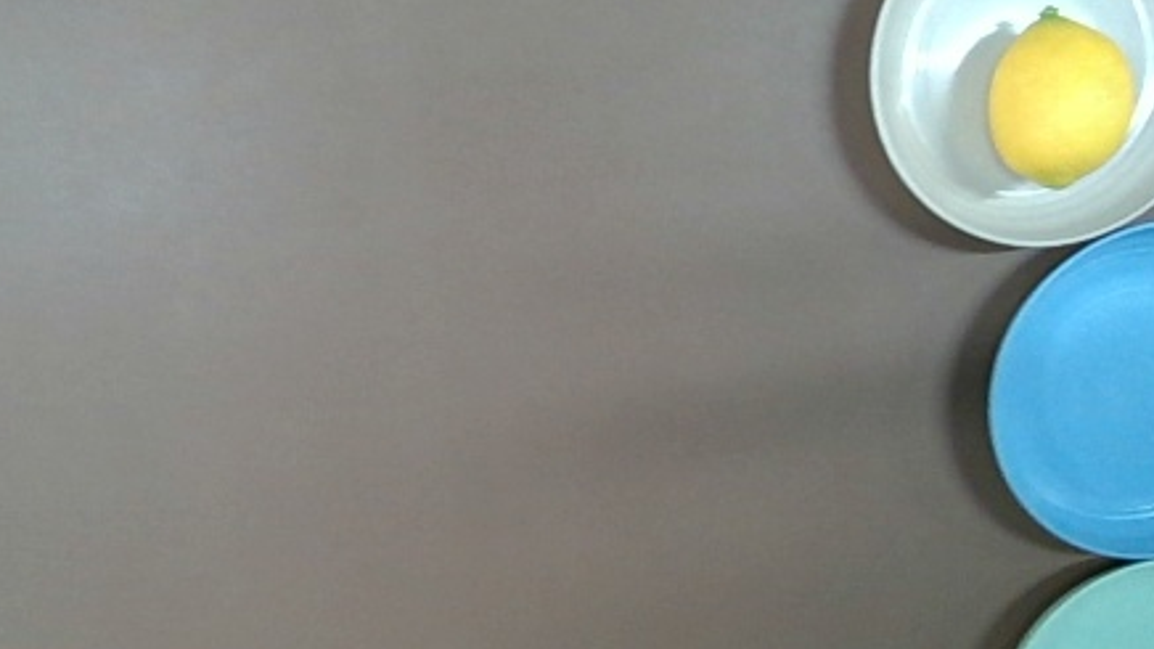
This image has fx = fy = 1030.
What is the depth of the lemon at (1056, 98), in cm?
52.9
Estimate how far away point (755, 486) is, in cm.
61.1
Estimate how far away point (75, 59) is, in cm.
56.2
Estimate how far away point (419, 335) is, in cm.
59.2
